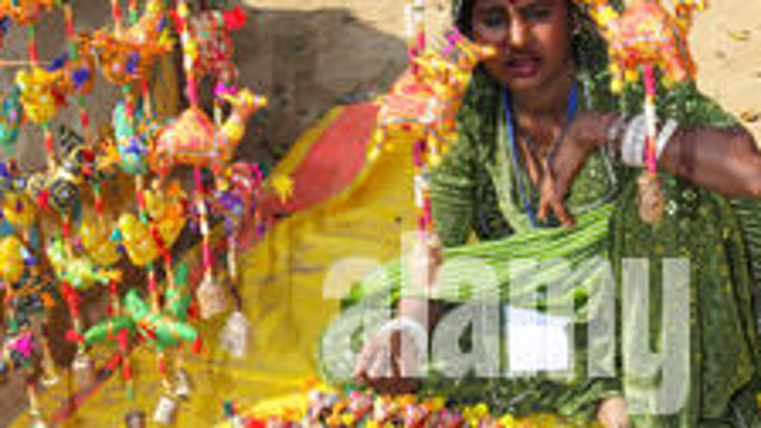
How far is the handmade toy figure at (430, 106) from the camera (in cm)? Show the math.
Edges: (371, 154), (489, 48)
Actual size ≈ 36.0 cm
Size in pixels = sqrt((489 - 371)^2 + (154 - 48)^2) = 159 px
Focal length ≈ 1750 px
Depth = focal length * actual size / size in pixels = 1750 * 36.0 / 159 = 396.2 cm
